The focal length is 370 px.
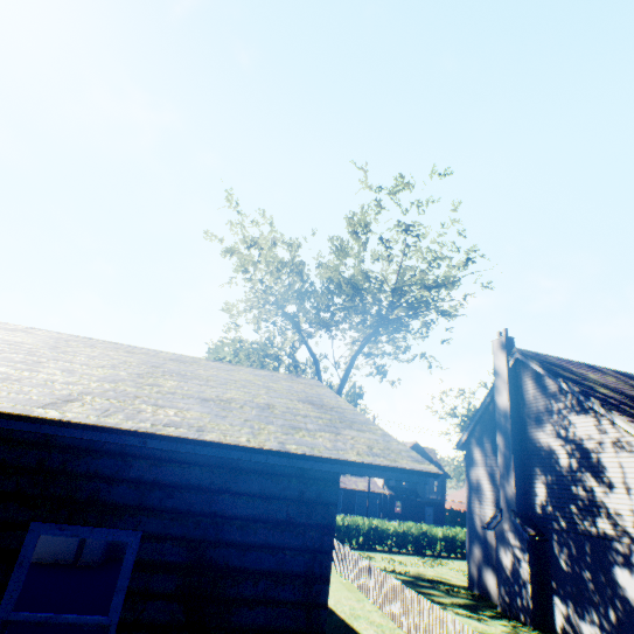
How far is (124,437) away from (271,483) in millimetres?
1893

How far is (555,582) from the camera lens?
13.9 meters

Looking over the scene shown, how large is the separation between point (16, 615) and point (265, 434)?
2776 millimetres

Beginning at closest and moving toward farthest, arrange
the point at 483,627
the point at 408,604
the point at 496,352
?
the point at 408,604, the point at 483,627, the point at 496,352

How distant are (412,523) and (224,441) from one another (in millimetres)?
30346

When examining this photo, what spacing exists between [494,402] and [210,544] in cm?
1892

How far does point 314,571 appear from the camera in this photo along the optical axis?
4.13 meters

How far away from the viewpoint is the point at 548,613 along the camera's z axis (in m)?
13.9

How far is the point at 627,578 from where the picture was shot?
11.6m

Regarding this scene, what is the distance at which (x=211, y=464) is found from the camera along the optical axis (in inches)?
169

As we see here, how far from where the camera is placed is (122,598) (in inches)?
144

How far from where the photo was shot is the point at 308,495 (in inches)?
173

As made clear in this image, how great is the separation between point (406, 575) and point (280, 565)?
20.2m

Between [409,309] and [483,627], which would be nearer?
[483,627]

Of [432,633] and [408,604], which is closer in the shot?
[432,633]

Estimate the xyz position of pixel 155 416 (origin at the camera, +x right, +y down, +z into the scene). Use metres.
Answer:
(-1.52, 0.95, 3.56)

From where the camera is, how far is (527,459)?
54.3 ft

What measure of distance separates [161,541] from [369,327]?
2340 centimetres

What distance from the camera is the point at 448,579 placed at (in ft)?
65.7

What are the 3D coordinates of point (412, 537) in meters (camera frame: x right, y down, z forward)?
(7.19, 16.55, 27.39)

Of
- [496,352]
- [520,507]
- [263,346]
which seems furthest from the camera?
[263,346]

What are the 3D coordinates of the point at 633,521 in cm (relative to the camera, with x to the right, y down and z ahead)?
(1032, 668, 1176)

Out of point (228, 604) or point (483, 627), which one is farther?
point (483, 627)
